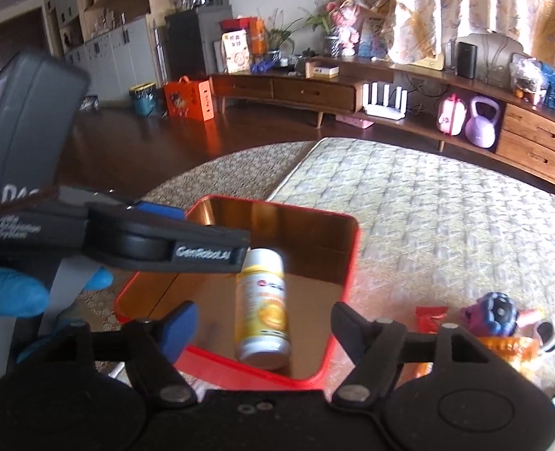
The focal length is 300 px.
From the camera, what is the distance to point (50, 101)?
7.4cm

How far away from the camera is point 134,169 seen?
171.7 cm

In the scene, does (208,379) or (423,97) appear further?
(423,97)

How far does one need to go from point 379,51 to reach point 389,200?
5.303 feet

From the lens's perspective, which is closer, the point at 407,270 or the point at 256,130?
the point at 407,270

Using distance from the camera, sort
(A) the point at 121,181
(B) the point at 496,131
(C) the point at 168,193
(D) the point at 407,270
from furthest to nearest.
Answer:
1. (A) the point at 121,181
2. (B) the point at 496,131
3. (C) the point at 168,193
4. (D) the point at 407,270

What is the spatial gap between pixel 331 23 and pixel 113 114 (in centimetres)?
256.0

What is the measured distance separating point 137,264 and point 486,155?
1.70m

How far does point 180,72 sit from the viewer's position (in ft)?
7.37

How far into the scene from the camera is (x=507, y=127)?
1.14 meters

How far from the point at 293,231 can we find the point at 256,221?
45 mm

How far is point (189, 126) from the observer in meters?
2.16

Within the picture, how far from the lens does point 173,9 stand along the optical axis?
2139mm

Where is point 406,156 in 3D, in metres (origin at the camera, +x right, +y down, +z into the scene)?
(0.237, -0.128, 0.513)

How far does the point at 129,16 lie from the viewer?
2391 millimetres

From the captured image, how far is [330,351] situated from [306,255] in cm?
15.6

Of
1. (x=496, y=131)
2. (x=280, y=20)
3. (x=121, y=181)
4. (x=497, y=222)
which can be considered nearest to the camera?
(x=497, y=222)

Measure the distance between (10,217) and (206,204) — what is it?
10.98 inches

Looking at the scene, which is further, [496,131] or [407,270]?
[496,131]

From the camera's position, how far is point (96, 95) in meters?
3.27

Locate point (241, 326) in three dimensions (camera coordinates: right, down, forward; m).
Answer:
(-0.027, 0.077, 0.223)

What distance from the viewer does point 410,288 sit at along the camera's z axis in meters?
0.30

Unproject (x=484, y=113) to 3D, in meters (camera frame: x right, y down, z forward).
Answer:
(1.095, -0.599, 1.243)
